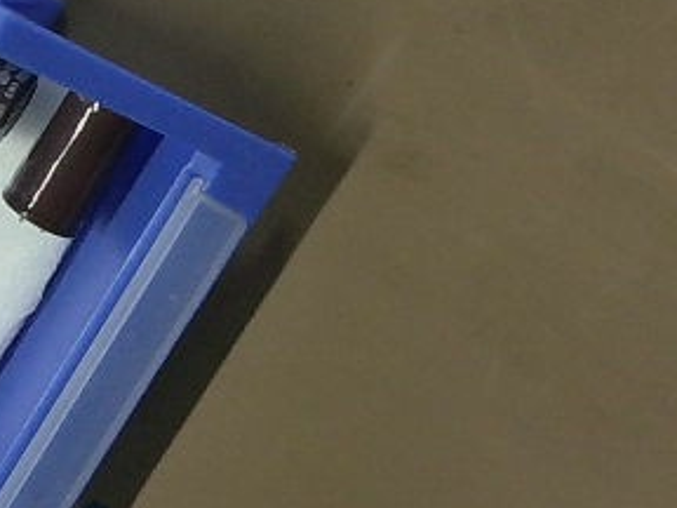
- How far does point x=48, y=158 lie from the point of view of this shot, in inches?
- 14.3 in.
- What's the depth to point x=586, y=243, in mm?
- 437 mm.
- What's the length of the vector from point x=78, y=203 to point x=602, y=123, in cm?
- 20.1 cm.
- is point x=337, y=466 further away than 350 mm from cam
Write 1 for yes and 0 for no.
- 1
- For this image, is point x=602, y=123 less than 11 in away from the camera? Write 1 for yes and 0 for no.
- 0
